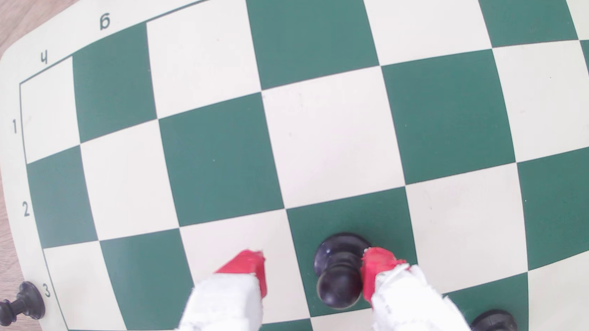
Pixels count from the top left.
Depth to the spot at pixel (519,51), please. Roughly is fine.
12 cm
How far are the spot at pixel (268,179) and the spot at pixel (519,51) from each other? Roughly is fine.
9 cm
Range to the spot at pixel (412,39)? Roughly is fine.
13 cm
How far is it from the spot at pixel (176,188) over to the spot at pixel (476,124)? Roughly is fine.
10 cm
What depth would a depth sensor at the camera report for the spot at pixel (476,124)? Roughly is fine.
12 cm
